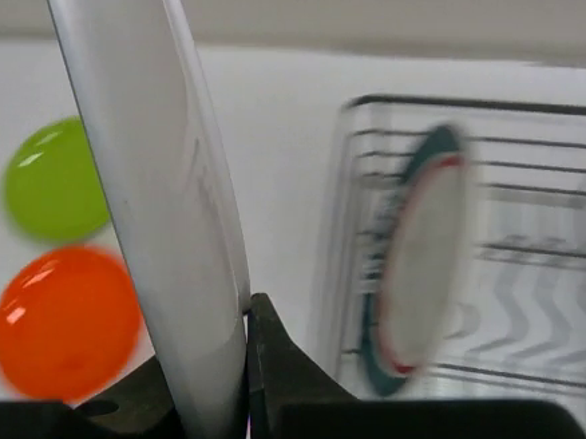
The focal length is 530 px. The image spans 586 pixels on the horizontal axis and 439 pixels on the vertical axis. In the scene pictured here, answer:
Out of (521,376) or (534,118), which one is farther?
(534,118)

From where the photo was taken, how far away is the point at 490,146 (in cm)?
53.1

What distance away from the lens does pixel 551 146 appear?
20.66 inches

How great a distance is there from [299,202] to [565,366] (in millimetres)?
268

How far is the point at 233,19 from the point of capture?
588 mm

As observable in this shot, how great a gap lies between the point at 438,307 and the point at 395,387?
0.067m

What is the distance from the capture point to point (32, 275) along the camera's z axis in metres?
0.499

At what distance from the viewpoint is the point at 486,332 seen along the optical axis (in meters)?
0.452

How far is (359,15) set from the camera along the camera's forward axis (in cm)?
56.2

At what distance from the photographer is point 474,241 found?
0.960 ft

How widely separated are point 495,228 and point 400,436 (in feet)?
1.618

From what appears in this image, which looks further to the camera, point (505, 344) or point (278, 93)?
point (278, 93)

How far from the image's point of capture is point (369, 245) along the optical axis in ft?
1.631

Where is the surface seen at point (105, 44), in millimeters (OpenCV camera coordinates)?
(-26, -24, 71)

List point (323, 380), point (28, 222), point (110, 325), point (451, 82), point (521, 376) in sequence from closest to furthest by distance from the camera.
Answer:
point (323, 380)
point (521, 376)
point (110, 325)
point (28, 222)
point (451, 82)

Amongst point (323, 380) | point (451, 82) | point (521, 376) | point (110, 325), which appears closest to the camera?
point (323, 380)

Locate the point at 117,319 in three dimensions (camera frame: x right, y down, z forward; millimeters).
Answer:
(-163, 92, 477)

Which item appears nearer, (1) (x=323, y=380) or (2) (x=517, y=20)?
(1) (x=323, y=380)

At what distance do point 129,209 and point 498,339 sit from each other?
1.431ft

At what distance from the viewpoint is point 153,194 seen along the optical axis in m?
0.075

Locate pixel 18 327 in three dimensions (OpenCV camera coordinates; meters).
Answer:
(-0.261, 0.102, 0.481)

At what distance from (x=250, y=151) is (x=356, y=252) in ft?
0.509

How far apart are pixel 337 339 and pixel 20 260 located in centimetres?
32.9
